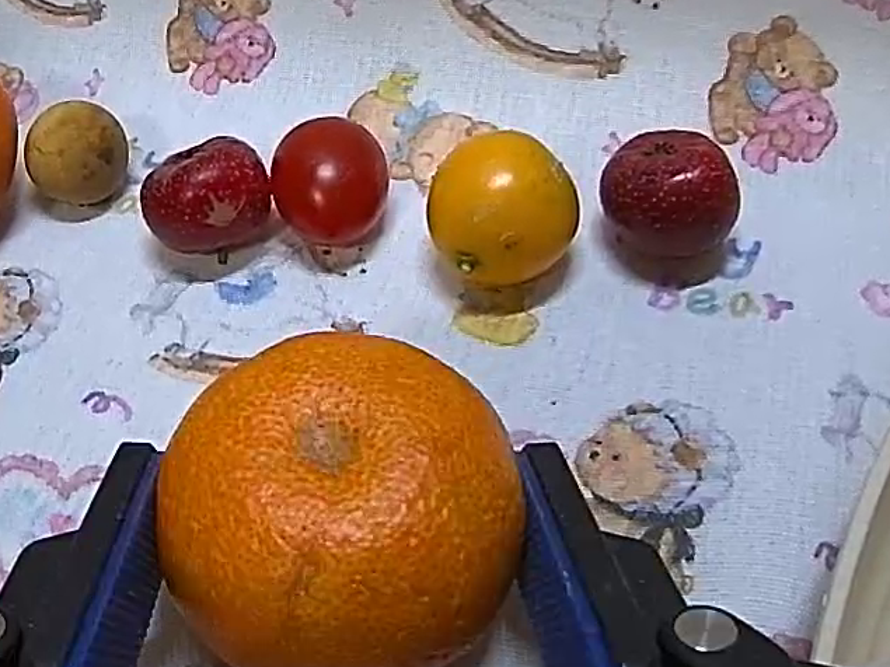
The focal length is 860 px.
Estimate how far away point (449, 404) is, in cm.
10.5
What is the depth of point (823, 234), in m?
0.16
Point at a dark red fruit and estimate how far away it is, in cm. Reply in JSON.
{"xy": [203, 194], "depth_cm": 16.3}
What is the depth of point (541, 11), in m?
0.18
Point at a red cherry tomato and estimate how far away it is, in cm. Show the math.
Location: (330, 175)
Opposite edges: (330, 117), (330, 247)
Apparent span = 247 - 117 = 130 px
Physical span ≈ 2.6 cm
Depth = focal length × physical span / apparent span = 860 × 2.6 / 130 = 17.2 cm
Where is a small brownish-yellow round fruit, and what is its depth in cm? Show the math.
Location: (77, 152)
Opposite edges: (77, 100), (77, 209)
Apparent span = 209 - 100 = 109 px
Physical span ≈ 2.4 cm
Depth = focal length × physical span / apparent span = 860 × 2.4 / 109 = 18.9 cm
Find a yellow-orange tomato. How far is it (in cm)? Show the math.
Location: (502, 208)
Opposite edges: (454, 148), (547, 272)
Apparent span = √((547 - 454)² + (272 - 148)²) = 155 px
Physical span ≈ 2.8 cm
Depth = focal length × physical span / apparent span = 860 × 2.8 / 155 = 15.5 cm
